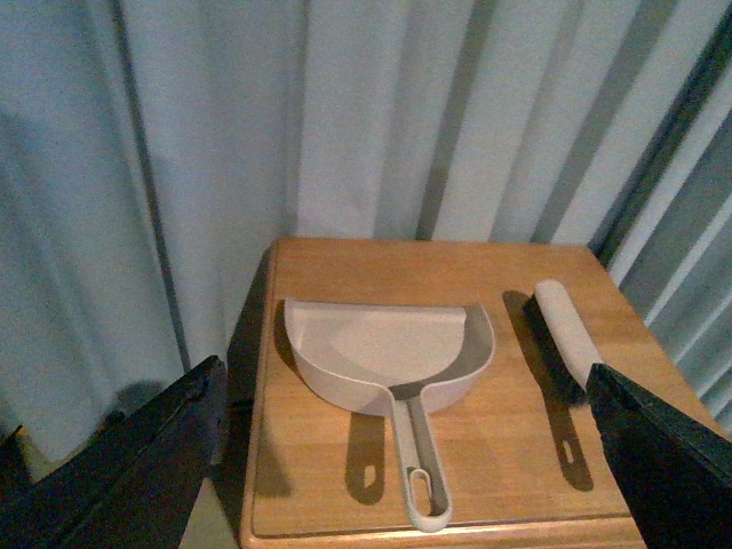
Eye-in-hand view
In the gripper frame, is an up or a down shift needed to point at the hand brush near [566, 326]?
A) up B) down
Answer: B
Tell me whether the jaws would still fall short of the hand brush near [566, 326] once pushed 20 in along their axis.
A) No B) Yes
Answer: A
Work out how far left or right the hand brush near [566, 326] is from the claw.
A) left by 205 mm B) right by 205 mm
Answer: B
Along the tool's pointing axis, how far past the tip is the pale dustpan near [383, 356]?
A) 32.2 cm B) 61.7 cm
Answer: A
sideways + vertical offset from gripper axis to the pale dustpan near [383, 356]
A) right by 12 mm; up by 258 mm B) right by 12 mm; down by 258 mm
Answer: B
